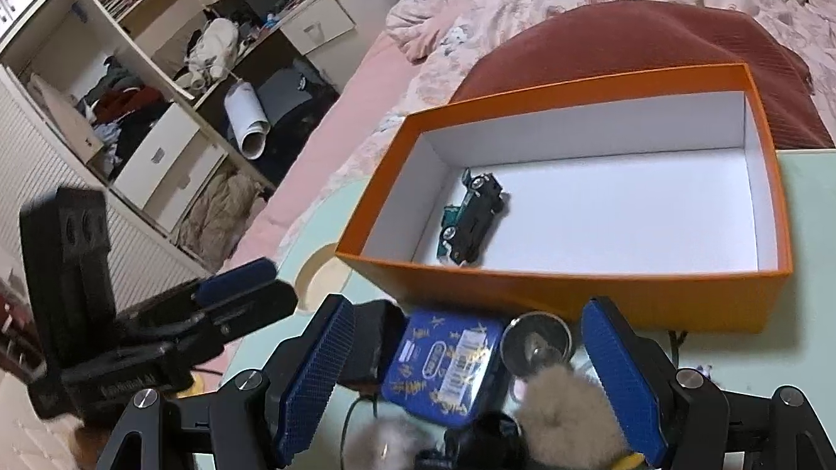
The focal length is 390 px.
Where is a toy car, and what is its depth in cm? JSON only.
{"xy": [466, 226], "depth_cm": 22.4}
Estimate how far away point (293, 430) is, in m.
0.062
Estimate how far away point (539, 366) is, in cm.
15.1
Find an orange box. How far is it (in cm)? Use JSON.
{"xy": [693, 249], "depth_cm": 17.0}
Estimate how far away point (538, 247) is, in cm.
21.8
